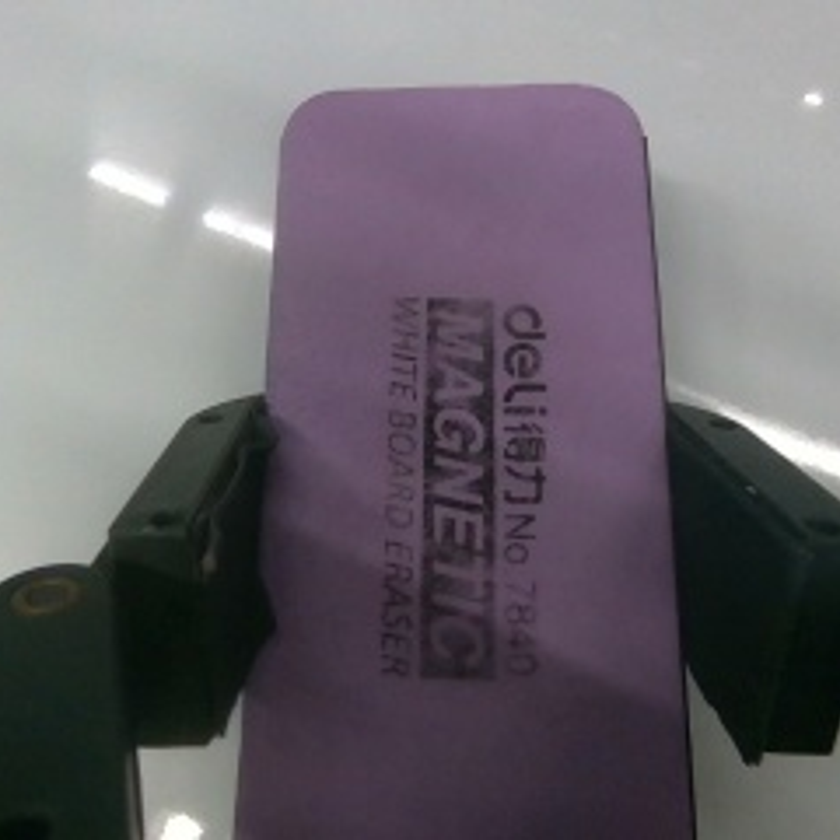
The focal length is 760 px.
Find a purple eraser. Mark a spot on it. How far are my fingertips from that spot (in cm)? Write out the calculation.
Where the fingertips would meet: at (440, 463), depth ≈ 11.2 cm
Purple eraser: at (467, 701), depth ≈ 7.8 cm
Forward = object depth - fingertip depth = 7.8 - 11.2 = -3.4 cm
Right of the fingertips ≈ 0.0 cm
Down from the fingertips ≈ 2.3 cm
Distance = √(forward² + right² + down²) = √((-3.4)² + 0.0² + 2.3²) = 4.1 cm
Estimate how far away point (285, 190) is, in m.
0.092
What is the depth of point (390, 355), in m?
0.087
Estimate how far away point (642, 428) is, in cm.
8.3
